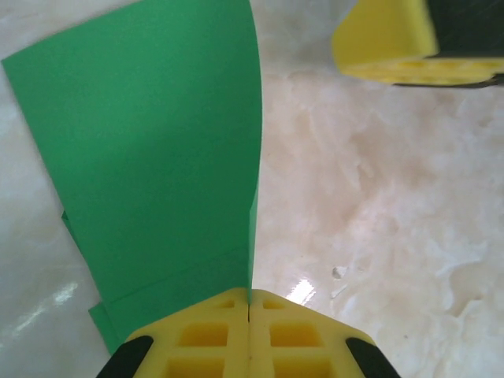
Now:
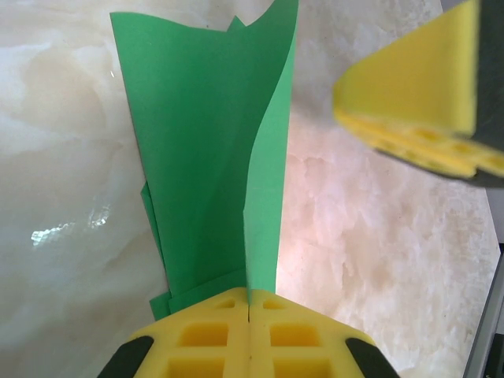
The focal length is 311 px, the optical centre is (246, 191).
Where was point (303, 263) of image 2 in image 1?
[306, 171]
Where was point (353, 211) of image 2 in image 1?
[364, 113]
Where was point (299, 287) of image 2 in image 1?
[305, 193]
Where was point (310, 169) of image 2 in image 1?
[298, 83]
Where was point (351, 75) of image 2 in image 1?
moved
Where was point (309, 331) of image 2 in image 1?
on the gripper
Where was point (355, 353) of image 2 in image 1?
on the gripper
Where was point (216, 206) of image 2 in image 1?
[195, 134]
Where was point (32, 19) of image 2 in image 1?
[12, 29]
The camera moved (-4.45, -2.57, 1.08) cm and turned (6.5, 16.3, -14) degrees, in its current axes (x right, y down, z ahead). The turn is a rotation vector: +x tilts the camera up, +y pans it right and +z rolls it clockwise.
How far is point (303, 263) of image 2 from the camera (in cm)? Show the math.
Same point in image 1: (306, 171)
Lens distortion: small
Without the rotation = (306, 171) rotated by (-6.5, -16.3, 14) degrees = (216, 210)
Shift in x = 216 - 303 = -87 px
Pixels from centre = 216 - 246 = -30 px
Depth = (focal length * move right - pixels from centre * move ahead) / shift = (311 * (-4.45) - (-30) * 1.08) / (-87) = (-1383.95 - (-32.4)) / (-87) = -1351.55 / (-87) = 15.5 cm
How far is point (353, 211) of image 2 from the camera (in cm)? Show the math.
Same point in image 1: (364, 113)
Lens distortion: small
Without the rotation = (364, 113) rotated by (-6.5, -16.3, 14) degrees = (280, 171)
Shift in x = 280 - 353 = -73 px
Pixels from centre = 280 - 246 = 34 px
Depth = (focal length * move right - pixels from centre * move ahead) / shift = (311 * (-4.45) - 34 * 1.08) / (-73) = (-1383.95 - 36.72) / (-73) = -1420.67 / (-73) = 19.5 cm
